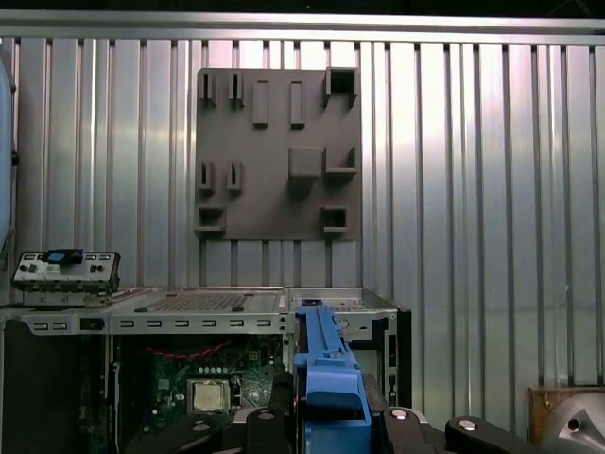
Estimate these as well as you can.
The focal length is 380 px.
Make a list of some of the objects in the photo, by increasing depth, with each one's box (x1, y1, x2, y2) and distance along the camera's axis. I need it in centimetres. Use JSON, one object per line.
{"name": "round silver metal part", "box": [458, 420, 477, 431], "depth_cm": 10.4}
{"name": "green motherboard", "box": [119, 335, 285, 445], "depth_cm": 44.7}
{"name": "gray plastic mounting board", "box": [195, 68, 361, 240], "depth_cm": 46.9}

